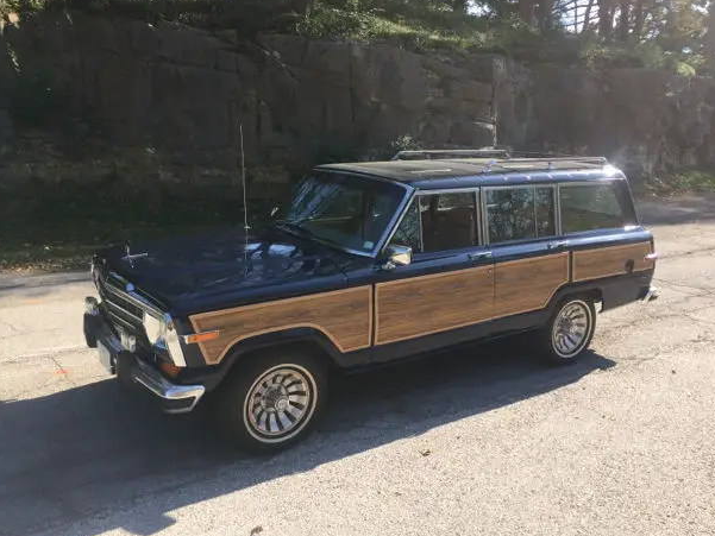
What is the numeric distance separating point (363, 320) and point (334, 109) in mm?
11281

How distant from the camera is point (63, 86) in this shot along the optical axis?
1323cm

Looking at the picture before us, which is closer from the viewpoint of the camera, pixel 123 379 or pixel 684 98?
pixel 123 379

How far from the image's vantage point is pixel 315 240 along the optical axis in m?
5.08

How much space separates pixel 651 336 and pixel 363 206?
3.67 meters

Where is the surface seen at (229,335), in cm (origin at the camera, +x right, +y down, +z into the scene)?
(-78, 41, 397)

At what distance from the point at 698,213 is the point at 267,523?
16.0m

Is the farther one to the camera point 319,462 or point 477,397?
point 477,397

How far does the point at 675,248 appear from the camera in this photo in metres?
11.7

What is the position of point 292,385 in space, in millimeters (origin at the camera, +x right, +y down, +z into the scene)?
(-434, 780, 4355)

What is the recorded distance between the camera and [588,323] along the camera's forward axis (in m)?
6.11

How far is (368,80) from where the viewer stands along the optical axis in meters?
15.3

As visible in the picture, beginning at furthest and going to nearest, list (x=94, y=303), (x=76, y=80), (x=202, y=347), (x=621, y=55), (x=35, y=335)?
1. (x=621, y=55)
2. (x=76, y=80)
3. (x=35, y=335)
4. (x=94, y=303)
5. (x=202, y=347)

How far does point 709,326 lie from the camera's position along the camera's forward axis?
720 cm

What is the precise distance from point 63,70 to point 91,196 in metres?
2.79

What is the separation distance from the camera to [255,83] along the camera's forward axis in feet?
47.4

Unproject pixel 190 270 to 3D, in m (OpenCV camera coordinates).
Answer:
(-1.10, 0.02, 4.35)

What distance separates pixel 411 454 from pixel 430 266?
138 cm

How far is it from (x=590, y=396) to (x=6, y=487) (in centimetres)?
422

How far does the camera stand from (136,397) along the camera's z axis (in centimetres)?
506

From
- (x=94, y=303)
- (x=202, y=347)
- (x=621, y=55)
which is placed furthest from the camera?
(x=621, y=55)

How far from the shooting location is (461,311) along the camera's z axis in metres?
5.12

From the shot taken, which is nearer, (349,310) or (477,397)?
(349,310)
